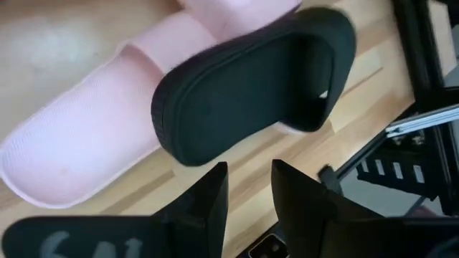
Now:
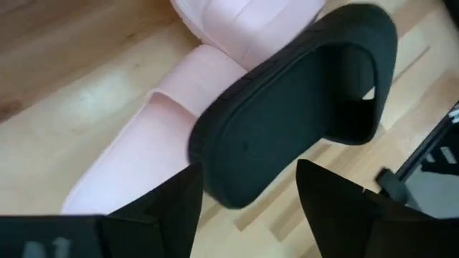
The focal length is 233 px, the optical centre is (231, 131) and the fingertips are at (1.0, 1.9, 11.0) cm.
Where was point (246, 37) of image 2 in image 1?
[225, 12]
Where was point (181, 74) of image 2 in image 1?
[157, 33]
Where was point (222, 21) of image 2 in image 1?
out of view
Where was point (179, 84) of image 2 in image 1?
[154, 41]
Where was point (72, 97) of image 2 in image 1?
[32, 32]
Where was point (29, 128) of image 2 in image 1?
out of view
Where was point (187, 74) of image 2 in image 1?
[162, 35]
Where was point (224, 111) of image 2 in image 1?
[194, 70]
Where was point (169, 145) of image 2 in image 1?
[133, 101]
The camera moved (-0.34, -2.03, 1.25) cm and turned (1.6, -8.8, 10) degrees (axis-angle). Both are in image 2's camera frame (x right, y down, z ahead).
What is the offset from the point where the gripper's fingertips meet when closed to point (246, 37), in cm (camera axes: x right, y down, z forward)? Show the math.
Match in image 1: (225, 12)
Lens distortion: small
Without the rotation = (225, 12) rotated by (-1.6, 8.8, -10) degrees = (241, 20)
Shift in y = 20 - 37 = -17 px
Pixels from centre = 20 - 131 = -111 px
Depth = (focal length * move down - pixels from centre * move ahead) / shift = (233 * (-2.03) - (-111) * 1.25) / (-17) = (-472.99 - (-138.75)) / (-17) = -334.24 / (-17) = 19.7 cm
Right of the camera = (x - centre x) * depth / focal length = (246 - 231) * 19.7 / 233 = 1.3 cm
Down from the camera = (y - centre y) * depth / focal length = (37 - 131) * 19.7 / 233 = -7.9 cm
From the fingertips = (right, down, depth) - fingertips = (1.3, -7.9, 19.7) - (1.0, 1.9, 11.0) = (0.3, -9.8, 8.7) cm
Between the fingers? no
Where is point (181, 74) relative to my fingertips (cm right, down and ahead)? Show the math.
Match in image 1: (157, 33)
Lens distortion: small
Without the rotation = (157, 33) rotated by (-1.6, 8.8, -10) degrees = (181, 55)
Shift in y = 55 - 74 = -19 px
Pixels from centre = 55 - 131 = -76 px
Depth = (focal length * move down - pixels from centre * move ahead) / shift = (233 * (-2.03) - (-76) * 1.25) / (-19) = (-472.99 - (-95)) / (-19) = -377.99 / (-19) = 19.9 cm
Right of the camera = (x - centre x) * depth / focal length = (181 - 231) * 19.9 / 233 = -4.3 cm
Down from the camera = (y - centre y) * depth / focal length = (74 - 131) * 19.9 / 233 = -4.9 cm
From the fingertips = (right, down, depth) - fingertips = (-4.3, -4.9, 19.9) - (1.0, 1.9, 11.0) = (-5.3, -6.8, 8.9) cm
Between the fingers? no
